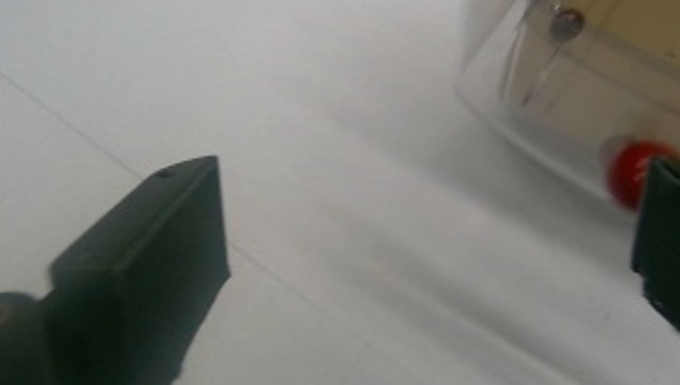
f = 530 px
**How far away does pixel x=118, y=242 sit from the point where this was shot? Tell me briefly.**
The distance from the camera to pixel x=118, y=242 is 7.1 centimeters.

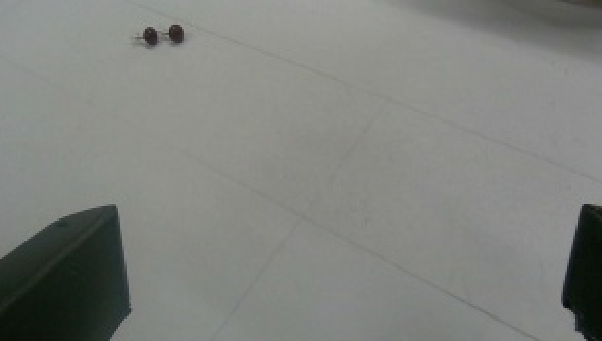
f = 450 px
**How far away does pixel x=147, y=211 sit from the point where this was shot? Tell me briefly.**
The distance from the camera to pixel x=147, y=211 is 23.3 centimeters.

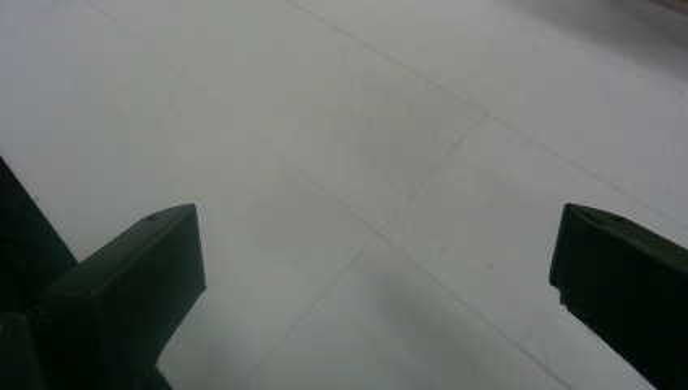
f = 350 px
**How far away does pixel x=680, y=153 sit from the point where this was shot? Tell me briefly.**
The distance from the camera to pixel x=680, y=153 is 17.6 centimeters.

